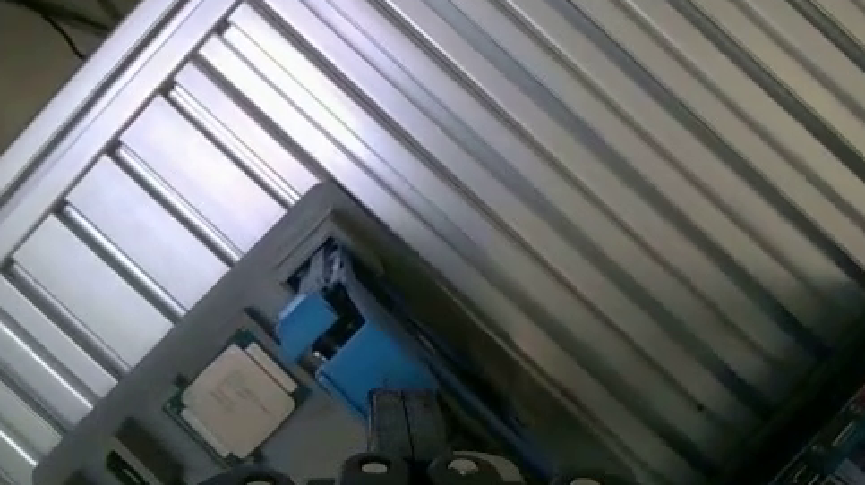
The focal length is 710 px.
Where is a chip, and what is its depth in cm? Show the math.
Location: (233, 399)
Edges: (200, 438), (275, 363)
Apparent size = √((275 − 200)² + (438 − 363)²) = 106 px
Real size ≈ 4.9 cm
Depth = focal length × real size ÷ apparent size = 710 × 4.9 ÷ 106 = 32.8 cm
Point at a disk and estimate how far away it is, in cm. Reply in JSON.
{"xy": [380, 362], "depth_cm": 18.1}
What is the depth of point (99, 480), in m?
0.33
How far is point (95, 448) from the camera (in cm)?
33.2
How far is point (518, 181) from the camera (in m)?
0.34
